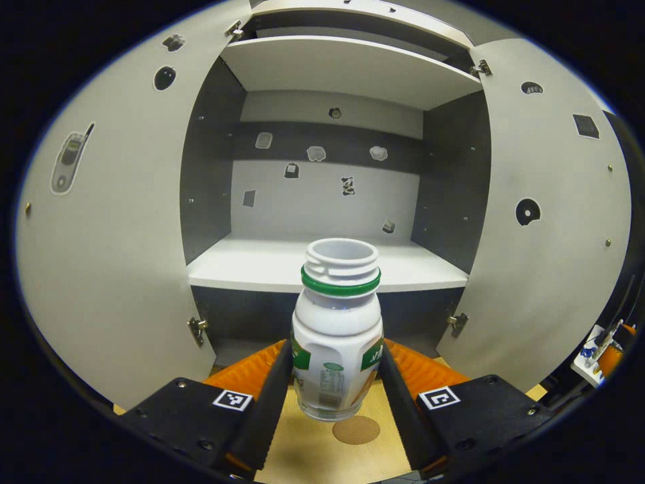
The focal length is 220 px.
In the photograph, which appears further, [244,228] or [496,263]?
[244,228]

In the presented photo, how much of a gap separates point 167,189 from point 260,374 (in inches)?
9.26

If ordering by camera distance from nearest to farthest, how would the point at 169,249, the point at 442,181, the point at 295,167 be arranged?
the point at 169,249 → the point at 442,181 → the point at 295,167

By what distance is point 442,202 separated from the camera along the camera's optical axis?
16.61 inches

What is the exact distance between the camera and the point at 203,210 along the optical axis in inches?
13.38

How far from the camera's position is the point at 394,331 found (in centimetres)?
42.2

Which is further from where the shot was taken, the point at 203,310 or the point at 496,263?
the point at 203,310

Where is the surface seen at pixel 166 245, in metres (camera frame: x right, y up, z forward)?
(-0.185, -0.004, 0.206)

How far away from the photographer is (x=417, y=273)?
13.10 inches

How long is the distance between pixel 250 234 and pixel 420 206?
44.6 cm

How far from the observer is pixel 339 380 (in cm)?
9.1

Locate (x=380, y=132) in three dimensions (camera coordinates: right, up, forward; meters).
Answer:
(0.146, 0.324, 0.475)

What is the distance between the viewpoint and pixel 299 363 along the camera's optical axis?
0.322ft

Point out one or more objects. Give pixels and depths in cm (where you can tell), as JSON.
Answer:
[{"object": "white capless bottle", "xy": [337, 323], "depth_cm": 8.5}, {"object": "round coaster", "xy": [355, 429]}]

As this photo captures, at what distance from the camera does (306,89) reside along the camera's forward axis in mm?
417

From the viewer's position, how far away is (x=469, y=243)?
32.7 cm

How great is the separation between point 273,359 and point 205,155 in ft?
1.206

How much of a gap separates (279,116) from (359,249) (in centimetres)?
50.9
